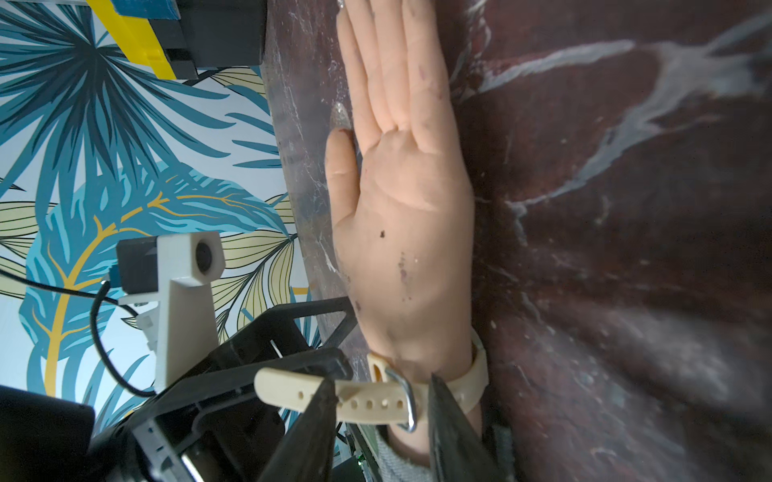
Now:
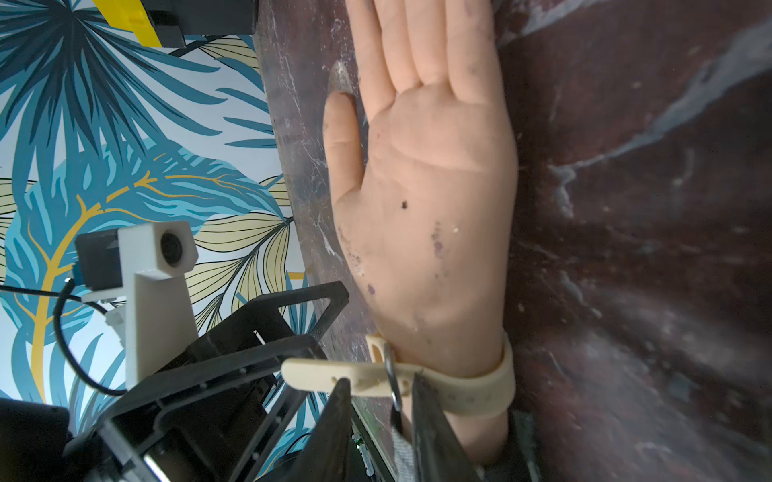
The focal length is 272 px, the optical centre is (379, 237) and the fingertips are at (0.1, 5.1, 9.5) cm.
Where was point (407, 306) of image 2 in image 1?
[383, 324]
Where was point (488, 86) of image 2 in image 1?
[441, 138]
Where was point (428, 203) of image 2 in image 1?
[397, 235]
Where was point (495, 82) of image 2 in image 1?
[449, 135]
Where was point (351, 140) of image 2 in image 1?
[348, 171]
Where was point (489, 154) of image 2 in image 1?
[441, 196]
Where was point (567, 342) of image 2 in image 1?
[531, 356]
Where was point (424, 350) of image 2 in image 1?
[404, 364]
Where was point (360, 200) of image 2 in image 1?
[353, 225]
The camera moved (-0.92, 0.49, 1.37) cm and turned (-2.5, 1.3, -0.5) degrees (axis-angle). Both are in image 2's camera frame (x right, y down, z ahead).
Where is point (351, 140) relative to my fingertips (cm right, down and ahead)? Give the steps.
Match in image 1: (348, 171)
Lens distortion: small, but non-square pixels can throw off triangulation
Estimated depth ≈ 13.2 cm
Right of the camera ≈ -1.4 cm
Down from the camera ≈ -4.4 cm
From the fingertips = (right, down, depth) - fingertips = (-1.4, -4.4, 13.2) - (0.1, 5.1, 9.5) = (-1.5, -9.5, 3.7) cm
Between the fingers? no
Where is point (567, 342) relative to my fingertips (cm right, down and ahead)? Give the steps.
Match in image 1: (531, 356)
Lens distortion: small
With the camera's turn undone = (531, 356) rotated by (2.5, -1.3, 0.5) degrees = (519, 342)
Disparity in x = 519 - 567 = -48 px
Pixels from centre = 519 - 379 = 140 px
Depth = (focal length · move right - pixels from centre · move ahead) / disparity = (272 · (-0.92) - 140 · 1.37) / (-48) = (-250.24 - 191.8) / (-48) = -442.04 / (-48) = 9.2 cm
Right of the camera ≈ 6.4 cm
Down from the camera ≈ 3.3 cm
From the fingertips = (right, down, depth) - fingertips = (6.4, 3.3, 9.2) - (0.1, 5.1, 9.5) = (6.3, -1.8, -0.3) cm
Between the fingers? no
